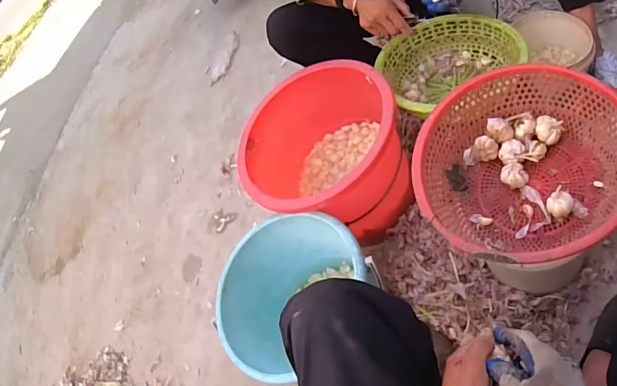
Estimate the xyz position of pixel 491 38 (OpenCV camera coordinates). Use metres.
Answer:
(0.393, -0.361, 0.924)

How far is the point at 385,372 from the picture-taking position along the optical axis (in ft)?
1.52

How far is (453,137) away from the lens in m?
0.74

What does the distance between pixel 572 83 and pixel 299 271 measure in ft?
2.19

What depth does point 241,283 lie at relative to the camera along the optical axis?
903 mm

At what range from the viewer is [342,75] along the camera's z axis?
1017mm

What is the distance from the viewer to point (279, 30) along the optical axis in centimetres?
98.6

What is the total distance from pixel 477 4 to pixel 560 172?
2.659ft

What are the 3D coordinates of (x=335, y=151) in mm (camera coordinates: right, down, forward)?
(63, -99, 1093)

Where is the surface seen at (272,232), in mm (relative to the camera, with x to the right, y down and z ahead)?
(-74, 78, 918)

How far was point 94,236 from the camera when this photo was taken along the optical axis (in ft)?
5.75

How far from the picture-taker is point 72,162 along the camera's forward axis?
2.19 m

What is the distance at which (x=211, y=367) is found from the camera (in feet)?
3.77

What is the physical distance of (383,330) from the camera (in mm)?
492
